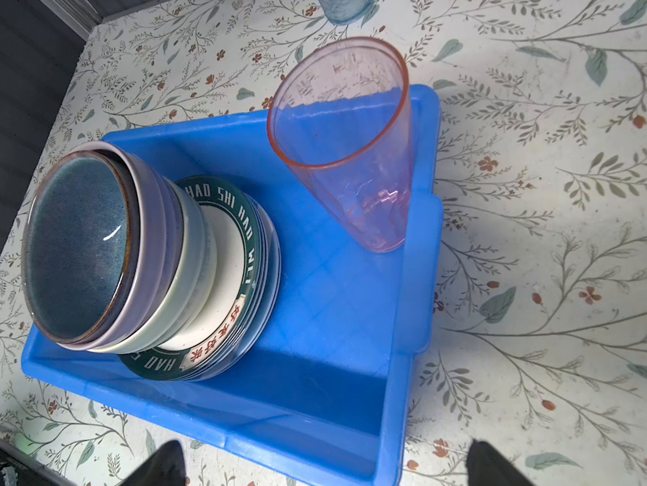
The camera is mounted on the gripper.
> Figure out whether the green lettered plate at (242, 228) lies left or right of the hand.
Left
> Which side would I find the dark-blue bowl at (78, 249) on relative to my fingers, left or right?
Left
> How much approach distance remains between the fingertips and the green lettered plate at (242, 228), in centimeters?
~24.4 cm
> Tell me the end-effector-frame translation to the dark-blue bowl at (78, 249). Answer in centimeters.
Left: 22.9 cm, then down: 2.9 cm, then forward: 22.1 cm
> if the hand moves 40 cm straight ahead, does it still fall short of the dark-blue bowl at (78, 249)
No
